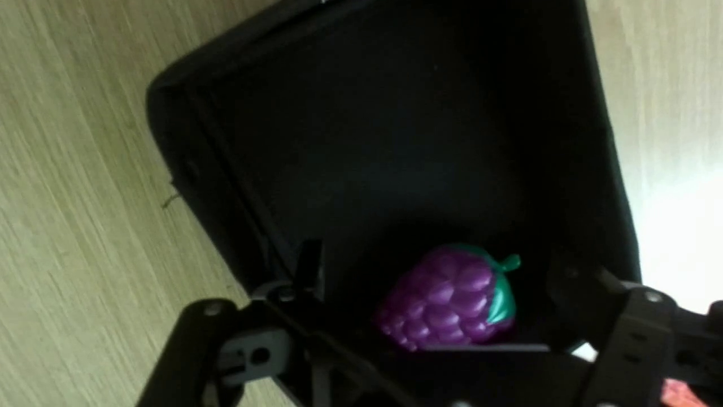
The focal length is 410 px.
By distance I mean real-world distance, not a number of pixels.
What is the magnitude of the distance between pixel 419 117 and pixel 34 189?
0.165 m

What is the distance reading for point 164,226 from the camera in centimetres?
18.4

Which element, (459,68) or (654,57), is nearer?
(459,68)

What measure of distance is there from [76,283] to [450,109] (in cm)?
18.6

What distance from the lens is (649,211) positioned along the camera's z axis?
251 mm

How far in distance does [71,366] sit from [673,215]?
340 millimetres

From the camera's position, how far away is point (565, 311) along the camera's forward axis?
148 millimetres

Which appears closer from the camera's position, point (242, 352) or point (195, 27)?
point (242, 352)

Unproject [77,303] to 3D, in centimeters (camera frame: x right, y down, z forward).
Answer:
(-12.6, 4.3, 18.5)

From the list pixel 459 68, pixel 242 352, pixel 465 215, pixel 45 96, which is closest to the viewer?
pixel 242 352

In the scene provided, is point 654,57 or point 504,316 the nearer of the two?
point 504,316

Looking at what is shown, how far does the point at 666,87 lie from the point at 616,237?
0.114 metres

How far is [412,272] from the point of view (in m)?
0.190

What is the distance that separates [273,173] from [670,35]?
21.9 cm

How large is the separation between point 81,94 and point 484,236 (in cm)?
19.5

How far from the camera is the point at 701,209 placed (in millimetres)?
261

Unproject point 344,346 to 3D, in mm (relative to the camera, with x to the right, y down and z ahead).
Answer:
(-3, 30, 87)

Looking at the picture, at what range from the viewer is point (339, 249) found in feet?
0.671

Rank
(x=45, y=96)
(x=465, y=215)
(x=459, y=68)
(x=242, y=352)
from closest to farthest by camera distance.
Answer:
1. (x=242, y=352)
2. (x=45, y=96)
3. (x=459, y=68)
4. (x=465, y=215)

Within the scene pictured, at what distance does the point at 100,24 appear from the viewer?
157 millimetres

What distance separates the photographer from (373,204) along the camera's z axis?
20.1 centimetres

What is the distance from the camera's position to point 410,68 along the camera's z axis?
187 millimetres

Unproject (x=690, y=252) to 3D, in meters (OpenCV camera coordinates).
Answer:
(0.214, 0.031, 0.270)
